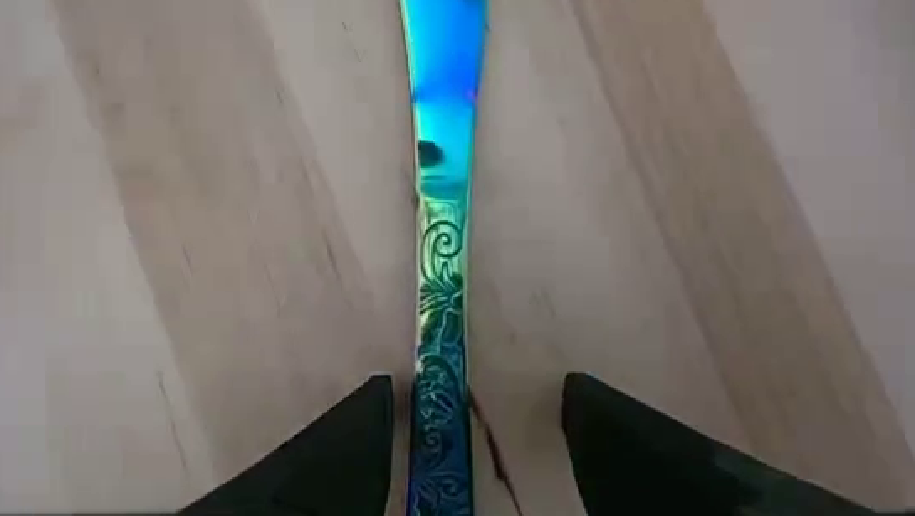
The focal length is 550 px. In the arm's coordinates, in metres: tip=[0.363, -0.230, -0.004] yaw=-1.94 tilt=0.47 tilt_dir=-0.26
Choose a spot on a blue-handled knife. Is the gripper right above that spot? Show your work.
Blue-handled knife: at (442, 315)
Where the gripper would land: (477, 394)
Gap right in the image ≈ -0.007 m
Gap up in the image ≈ 0.015 m
Image right, in the arm's axes = (cos(yaw), sin(yaw)) = (cos(-1.94), sin(-1.94)) = (-0.361, -0.933)
Image up, in the arm's axes = (-sin(yaw), cos(yaw)) = (0.933, -0.361)
Move = gap right · image right + gap up · image up = -0.007 · (-0.361, -0.933) + 0.015 · (0.933, -0.361) = (0.017, 0.001) m
Target = tip + move = (0.363, -0.230) + (0.017, 0.001) = (0.380, -0.229) m
Distance to move = √(0.017² + 0.001²) = 0.017 m
Lined up (within 0.02 m)? 0.017 < 0.02, so yes
